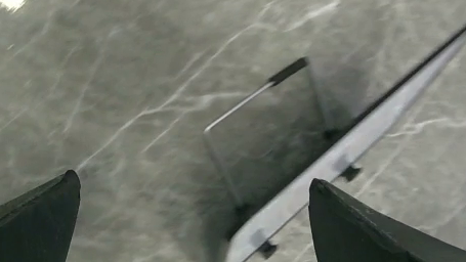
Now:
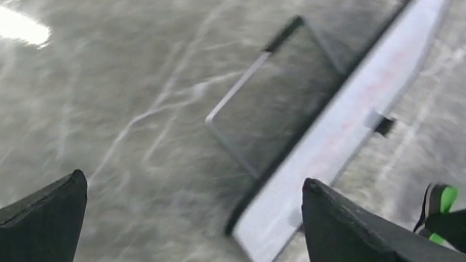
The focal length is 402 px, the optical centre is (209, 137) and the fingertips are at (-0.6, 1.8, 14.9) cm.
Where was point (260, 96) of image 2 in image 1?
[255, 120]
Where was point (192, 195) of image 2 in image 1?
[173, 196]
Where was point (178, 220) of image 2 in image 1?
[156, 216]
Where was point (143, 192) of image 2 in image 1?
[132, 183]
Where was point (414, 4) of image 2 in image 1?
[412, 79]
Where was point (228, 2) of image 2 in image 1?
[250, 29]
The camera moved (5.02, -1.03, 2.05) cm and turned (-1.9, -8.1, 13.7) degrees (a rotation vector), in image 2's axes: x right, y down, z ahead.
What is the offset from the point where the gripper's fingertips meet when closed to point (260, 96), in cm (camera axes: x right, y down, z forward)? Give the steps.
Same point in image 1: (255, 120)
Lens distortion: small
Corrected for the turn = (255, 120) rotated by (1.9, 8.1, -13.7) degrees = (306, 88)
Shift in x = 306 - 260 = 46 px
Pixels from centre = 306 - 209 = 97 px
Depth = (focal length * move right - pixels from centre * move ahead) / shift = (402 * 5.02 - 97 * 2.05) / 46 = (2018.04 - 198.85) / 46 = 1819.19 / 46 = 39.5 cm
Right of the camera = (x - centre x) * depth / focal length = (260 - 209) * 39.5 / 402 = 5.0 cm
Down from the camera = (y - centre y) * depth / focal length = (96 - 137) * 39.5 / 402 = -4.0 cm
From the fingertips = (right, down, depth) - fingertips = (5.0, -4.0, 39.5) - (-0.6, 1.8, 14.9) = (5.6, -5.8, 24.6) cm
Between the fingers? no
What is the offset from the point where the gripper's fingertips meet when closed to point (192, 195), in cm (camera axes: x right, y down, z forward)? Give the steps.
Same point in image 1: (173, 196)
Lens distortion: small
Corrected for the turn = (173, 196) rotated by (1.9, 8.1, -13.7) degrees = (243, 183)
Shift in x = 243 - 192 = 51 px
Pixels from centre = 243 - 209 = 34 px
Depth = (focal length * move right - pixels from centre * move ahead) / shift = (402 * 5.02 - 34 * 2.05) / 51 = (2018.04 - 69.7) / 51 = 1948.34 / 51 = 38.2 cm
Right of the camera = (x - centre x) * depth / focal length = (192 - 209) * 38.2 / 402 = -1.6 cm
Down from the camera = (y - centre y) * depth / focal length = (195 - 137) * 38.2 / 402 = 5.5 cm
From the fingertips = (right, down, depth) - fingertips = (-1.6, 5.5, 38.2) - (-0.6, 1.8, 14.9) = (-1.0, 3.7, 23.3) cm
Between the fingers? no
